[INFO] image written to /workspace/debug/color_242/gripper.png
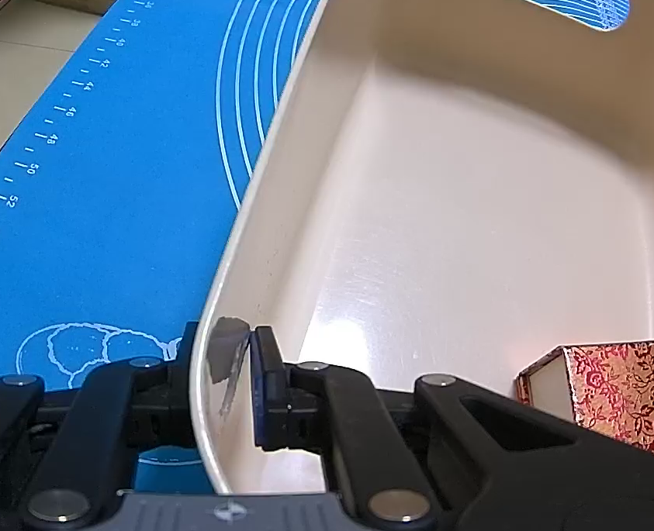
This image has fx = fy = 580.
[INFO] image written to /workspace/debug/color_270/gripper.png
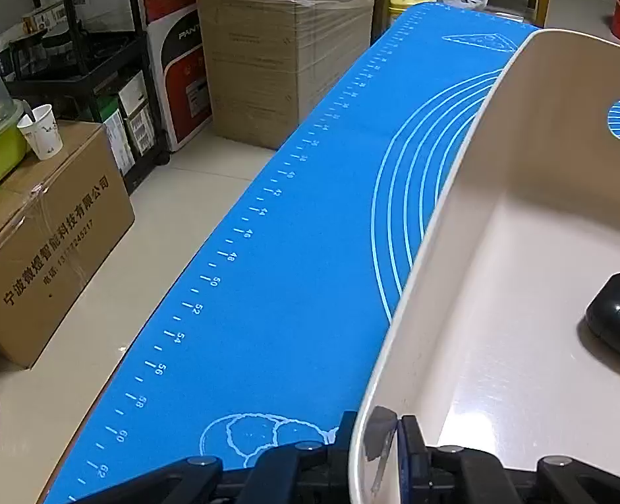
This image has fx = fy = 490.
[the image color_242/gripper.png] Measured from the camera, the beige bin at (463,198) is 27cm away.
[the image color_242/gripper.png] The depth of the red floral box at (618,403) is 19cm.
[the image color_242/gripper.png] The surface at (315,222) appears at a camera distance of 24cm.
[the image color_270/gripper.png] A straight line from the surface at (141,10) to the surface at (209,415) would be 89cm long.
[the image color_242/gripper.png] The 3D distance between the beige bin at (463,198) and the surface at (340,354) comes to 10cm.
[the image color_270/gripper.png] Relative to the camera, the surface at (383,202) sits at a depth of 30cm.
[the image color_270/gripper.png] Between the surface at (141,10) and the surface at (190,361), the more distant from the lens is the surface at (141,10).
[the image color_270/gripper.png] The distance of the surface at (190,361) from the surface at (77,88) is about 76cm.
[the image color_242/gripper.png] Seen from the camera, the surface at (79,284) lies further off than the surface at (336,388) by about 11cm.
